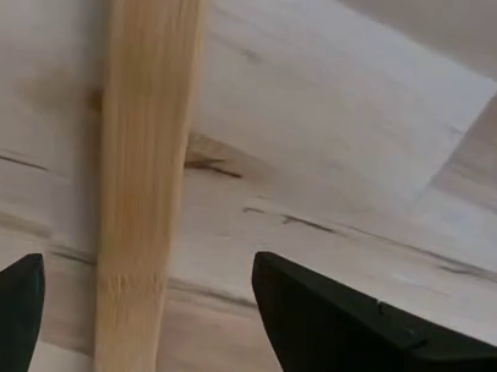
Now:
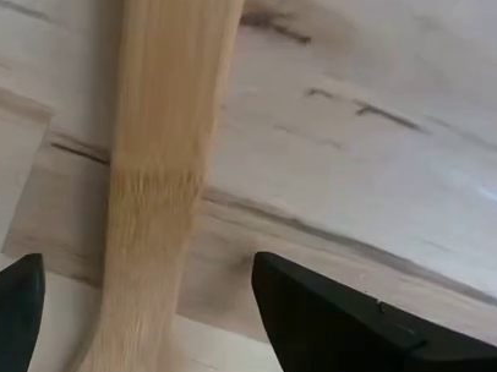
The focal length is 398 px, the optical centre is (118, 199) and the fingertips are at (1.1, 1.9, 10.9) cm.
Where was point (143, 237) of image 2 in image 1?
[124, 321]
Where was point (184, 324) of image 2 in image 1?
out of view
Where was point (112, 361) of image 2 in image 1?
out of view
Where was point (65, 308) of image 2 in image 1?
out of view
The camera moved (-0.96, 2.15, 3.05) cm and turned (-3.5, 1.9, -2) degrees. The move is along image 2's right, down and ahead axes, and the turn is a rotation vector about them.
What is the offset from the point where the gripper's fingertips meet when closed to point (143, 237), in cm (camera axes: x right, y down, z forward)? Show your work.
Match in image 1: (124, 321)
Lens distortion: small
Corrected for the turn = (124, 321) rotated by (3.5, -1.9, 2) degrees = (107, 295)
Shift in y = 295 - 237 = 58 px
Pixels from centre = 295 - 199 = 96 px
Depth = (focal length * move down - pixels from centre * move ahead) / shift = (398 * 2.15 - 96 * 3.05) / 58 = (855.7 - 292.8) / 58 = 562.9 / 58 = 9.7 cm
Right of the camera = (x - centre x) * depth / focal length = (143 - 118) * 9.7 / 398 = 0.6 cm
Down from the camera = (y - centre y) * depth / focal length = (237 - 199) * 9.7 / 398 = 0.9 cm
From the fingertips = (right, down, depth) - fingertips = (0.6, 0.9, 9.7) - (1.1, 1.9, 10.9) = (-0.5, -1.0, -1.2) cm
Between the fingers? maybe
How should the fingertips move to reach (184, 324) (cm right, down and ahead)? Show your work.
Match in image 1: out of view, so can't triangulate
Estimated depth: about 11.7 cm
Right of the camera = (x - centre x) * depth / focal length = (184 - 118) * 11.7 / 398 = 1.9 cm
Down from the camera = (y - centre y) * depth / focal length = (324 - 199) * 11.7 / 398 = 3.7 cm
From the fingertips = (right, down, depth) - fingertips = (1.9, 3.7, 11.7) - (1.1, 1.9, 10.9) = (0.8, 1.8, 0.8) cm
Between the fingers? no
